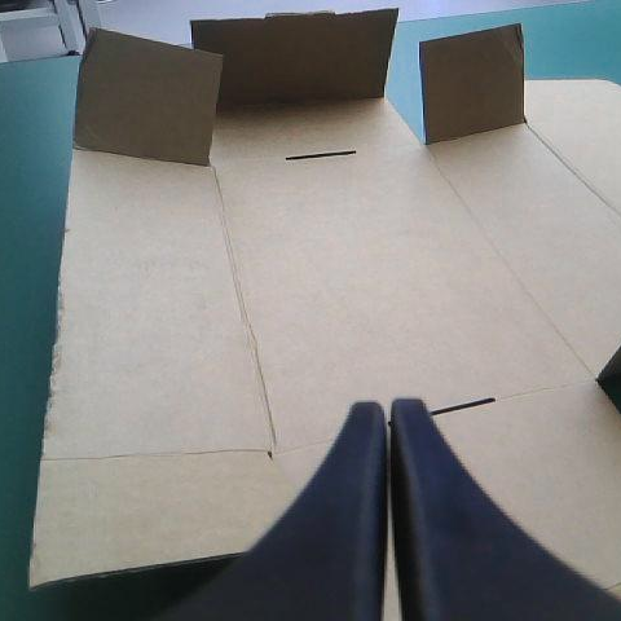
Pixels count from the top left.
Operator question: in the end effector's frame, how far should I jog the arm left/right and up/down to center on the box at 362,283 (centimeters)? 1.2 cm to the left, then 7.8 cm down
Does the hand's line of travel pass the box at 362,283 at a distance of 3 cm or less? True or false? False
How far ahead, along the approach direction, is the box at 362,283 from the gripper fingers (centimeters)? 28.6 cm
